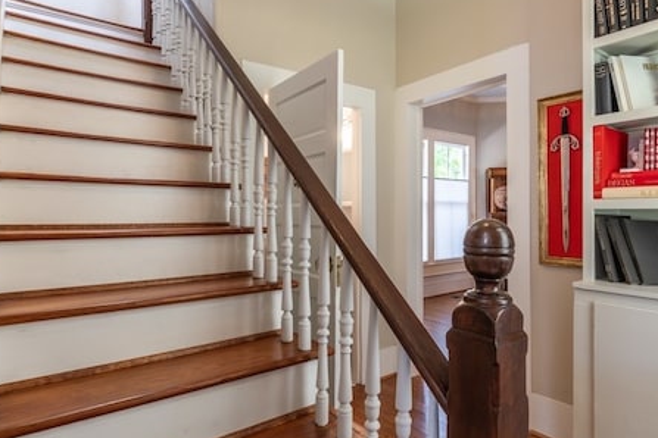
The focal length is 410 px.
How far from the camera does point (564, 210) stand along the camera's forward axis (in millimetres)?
2087

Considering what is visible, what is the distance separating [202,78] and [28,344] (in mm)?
1575

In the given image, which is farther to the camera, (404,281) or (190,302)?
(404,281)

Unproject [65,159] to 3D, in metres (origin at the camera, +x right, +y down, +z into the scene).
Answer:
(-1.18, -0.27, 1.94)

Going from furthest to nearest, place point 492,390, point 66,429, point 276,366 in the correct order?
point 276,366 > point 66,429 > point 492,390

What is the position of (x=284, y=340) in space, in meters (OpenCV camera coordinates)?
(-0.16, 0.47, 1.59)

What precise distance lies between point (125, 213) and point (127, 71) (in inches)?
48.7

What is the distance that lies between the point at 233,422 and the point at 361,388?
168 cm

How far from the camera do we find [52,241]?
1547mm

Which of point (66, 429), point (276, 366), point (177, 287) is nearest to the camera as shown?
point (66, 429)

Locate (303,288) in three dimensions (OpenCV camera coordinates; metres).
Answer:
(-0.09, 0.25, 1.50)

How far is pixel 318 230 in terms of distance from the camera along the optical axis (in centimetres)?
225

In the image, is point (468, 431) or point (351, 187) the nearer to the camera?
point (468, 431)

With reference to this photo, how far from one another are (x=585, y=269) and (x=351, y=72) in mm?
2051

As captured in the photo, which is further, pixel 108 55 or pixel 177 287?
pixel 108 55

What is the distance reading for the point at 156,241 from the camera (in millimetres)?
1737

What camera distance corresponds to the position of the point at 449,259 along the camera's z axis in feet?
19.9

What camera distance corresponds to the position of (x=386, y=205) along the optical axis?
10.4 feet

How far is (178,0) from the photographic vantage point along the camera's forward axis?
2509mm

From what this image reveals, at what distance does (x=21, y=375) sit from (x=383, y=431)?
1.71 m

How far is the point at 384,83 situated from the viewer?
3.18 meters

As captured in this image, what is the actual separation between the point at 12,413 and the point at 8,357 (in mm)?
205

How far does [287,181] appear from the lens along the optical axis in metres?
1.56
